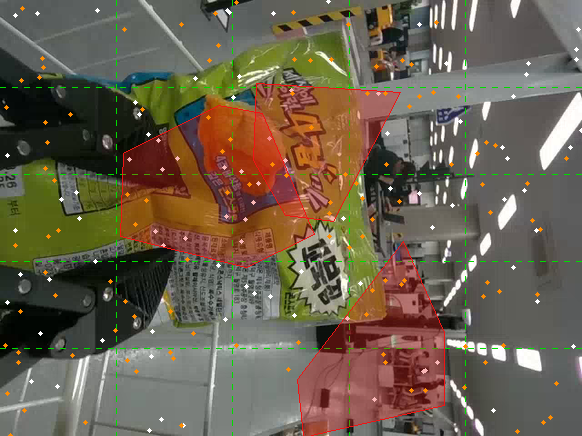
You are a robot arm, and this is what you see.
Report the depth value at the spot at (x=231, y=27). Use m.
2.61m
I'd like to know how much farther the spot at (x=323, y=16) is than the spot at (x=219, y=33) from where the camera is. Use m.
0.60m
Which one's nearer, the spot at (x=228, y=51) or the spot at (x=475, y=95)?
The spot at (x=475, y=95)
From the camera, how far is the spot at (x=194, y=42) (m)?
2.19m
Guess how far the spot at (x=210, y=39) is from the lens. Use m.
2.35m
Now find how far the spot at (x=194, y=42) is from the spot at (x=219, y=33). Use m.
0.35m
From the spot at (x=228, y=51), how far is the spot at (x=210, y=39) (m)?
0.23m
